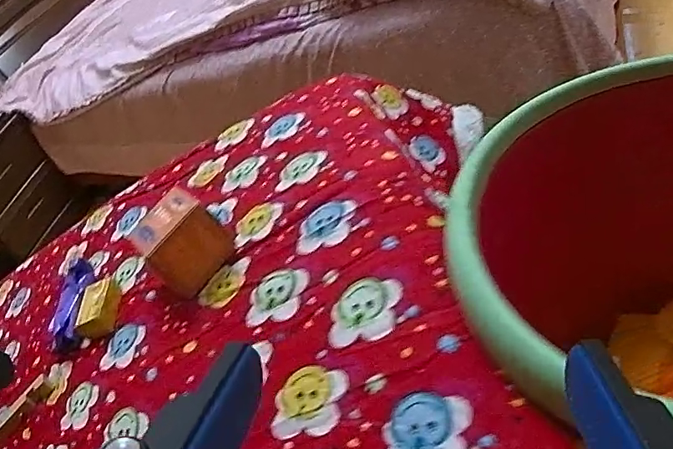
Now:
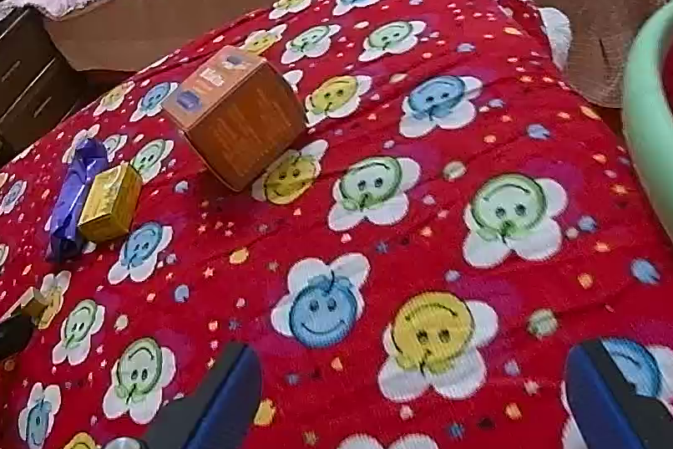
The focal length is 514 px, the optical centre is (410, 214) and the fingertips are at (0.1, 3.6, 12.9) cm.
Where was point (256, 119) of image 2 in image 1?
[197, 245]
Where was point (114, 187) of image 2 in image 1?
[101, 296]
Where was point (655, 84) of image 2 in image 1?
[464, 204]
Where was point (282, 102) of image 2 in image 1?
[214, 232]
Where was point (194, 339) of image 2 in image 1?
[159, 406]
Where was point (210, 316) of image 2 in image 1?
[171, 389]
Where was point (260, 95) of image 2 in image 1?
[197, 228]
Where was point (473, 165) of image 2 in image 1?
[343, 273]
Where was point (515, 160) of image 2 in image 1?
[370, 267]
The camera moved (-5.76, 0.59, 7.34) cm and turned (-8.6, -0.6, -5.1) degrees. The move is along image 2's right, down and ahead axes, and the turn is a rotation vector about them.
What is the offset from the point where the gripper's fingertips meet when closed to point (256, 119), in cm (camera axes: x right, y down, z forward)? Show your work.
In image 1: (197, 245)
Lens distortion: too large to triangulate
Depth by eye ≈ 22.0 cm
Right of the camera ≈ -6.9 cm
Down from the camera ≈ -4.2 cm
Offset = (right, down, depth) - fingertips = (-6.9, -4.2, 22.0) - (0.1, 3.6, 12.9) = (-7.0, -7.8, 9.1) cm
If I closed now, would that point be between the fingertips? no
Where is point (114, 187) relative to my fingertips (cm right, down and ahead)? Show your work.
In image 1: (101, 296)
Lens distortion: too large to triangulate
Depth by eye ≈ 24.3 cm
Right of the camera ≈ -15.9 cm
Down from the camera ≈ -1.5 cm
Offset = (right, down, depth) - fingertips = (-15.9, -1.5, 24.3) - (0.1, 3.6, 12.9) = (-16.0, -5.1, 11.4) cm
If I closed now, would that point be between the fingertips? no
